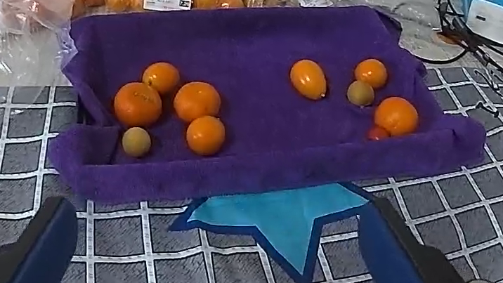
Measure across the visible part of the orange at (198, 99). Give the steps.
Actual size ≈ 4.0 cm
Endpoints: (173, 107), (218, 94)
Size in pixels = √((218 − 173)² + (107 − 94)²) = 47 px
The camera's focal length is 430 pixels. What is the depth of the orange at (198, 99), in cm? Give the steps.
Distance from the camera = focal length × actual size ÷ size in pixels = 430 × 4.0 ÷ 47 = 36.6 cm
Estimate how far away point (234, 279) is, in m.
0.279
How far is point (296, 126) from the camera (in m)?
0.386
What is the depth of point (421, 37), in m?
0.526
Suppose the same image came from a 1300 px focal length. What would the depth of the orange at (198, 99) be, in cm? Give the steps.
Distance from the camera = focal length × actual size ÷ size in pixels = 1300 × 4.0 ÷ 47 = 110.6 cm
